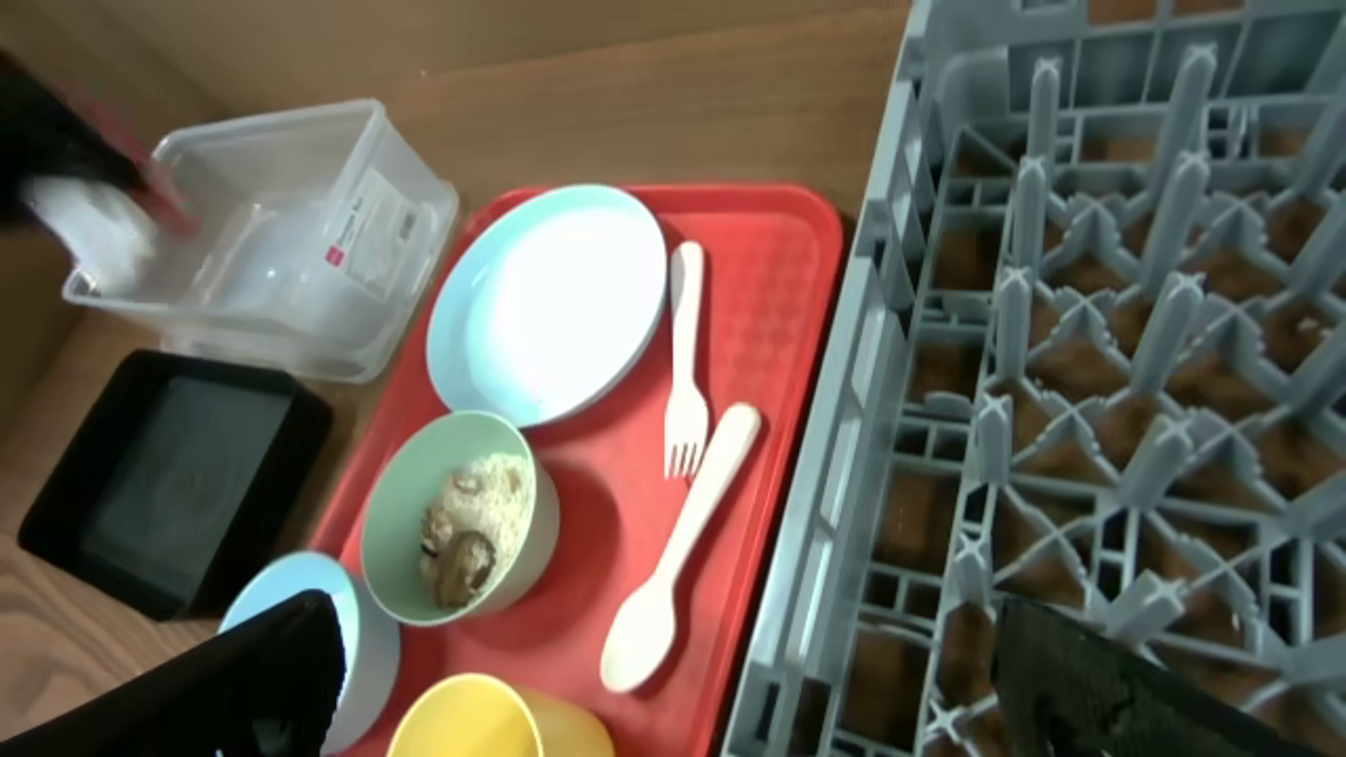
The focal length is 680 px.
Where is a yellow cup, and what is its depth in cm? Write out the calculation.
Position in the image: (478, 715)
Edges: (404, 714), (594, 714)
Size in the image = 594 - 404 = 190 px
Real size: about 8.6 cm
Depth = focal length * real size / size in the image = 680 * 8.6 / 190 = 30.8 cm
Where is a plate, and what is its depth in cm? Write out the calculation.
Position in the image: (549, 305)
Edges: (450, 407), (646, 211)
Size in the image = sqrt((646 - 450)^2 + (407 - 211)^2) = 277 px
Real size: about 18.2 cm
Depth = focal length * real size / size in the image = 680 * 18.2 / 277 = 44.7 cm
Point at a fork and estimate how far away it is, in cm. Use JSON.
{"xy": [688, 413], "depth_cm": 38.0}
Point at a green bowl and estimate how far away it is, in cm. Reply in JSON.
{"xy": [459, 438], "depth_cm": 40.7}
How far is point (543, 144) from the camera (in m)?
0.557
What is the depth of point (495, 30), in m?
0.605
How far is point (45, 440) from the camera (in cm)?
68.6
